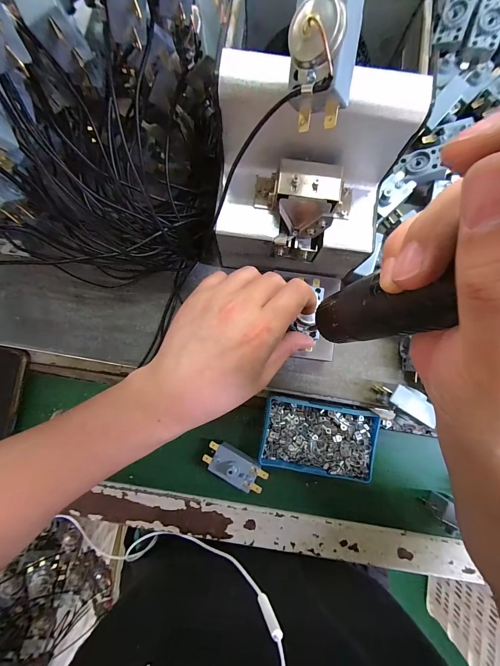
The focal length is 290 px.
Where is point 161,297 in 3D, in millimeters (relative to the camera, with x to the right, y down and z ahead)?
(-94, -37, 304)

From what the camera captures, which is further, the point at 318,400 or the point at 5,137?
the point at 318,400

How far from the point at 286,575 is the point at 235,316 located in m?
0.269

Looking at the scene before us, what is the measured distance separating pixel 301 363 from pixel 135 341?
16.8 cm

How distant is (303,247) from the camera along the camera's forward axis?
0.233 meters

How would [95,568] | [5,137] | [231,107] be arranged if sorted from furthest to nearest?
[95,568], [231,107], [5,137]

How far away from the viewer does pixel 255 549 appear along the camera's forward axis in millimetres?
302

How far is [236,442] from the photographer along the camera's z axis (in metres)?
0.309

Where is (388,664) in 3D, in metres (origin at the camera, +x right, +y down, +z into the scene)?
(0.104, 0.247, 0.215)

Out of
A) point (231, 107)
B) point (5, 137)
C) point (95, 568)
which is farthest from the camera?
point (95, 568)

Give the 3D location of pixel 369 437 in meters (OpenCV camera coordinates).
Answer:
(0.122, 0.106, 0.294)

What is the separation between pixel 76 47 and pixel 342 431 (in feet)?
1.161

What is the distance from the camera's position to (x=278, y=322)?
18.7 cm

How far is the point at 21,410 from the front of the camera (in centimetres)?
29.7

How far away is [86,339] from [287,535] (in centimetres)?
28.9

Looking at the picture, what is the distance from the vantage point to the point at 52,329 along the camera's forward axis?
0.945ft

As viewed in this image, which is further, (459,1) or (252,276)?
(459,1)

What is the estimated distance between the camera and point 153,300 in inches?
11.84

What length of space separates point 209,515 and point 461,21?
0.565 m

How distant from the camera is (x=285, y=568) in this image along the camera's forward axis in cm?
28.8

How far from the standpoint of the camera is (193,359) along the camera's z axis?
18.8 centimetres

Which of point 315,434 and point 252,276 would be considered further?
point 315,434

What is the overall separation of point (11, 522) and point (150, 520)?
154 mm
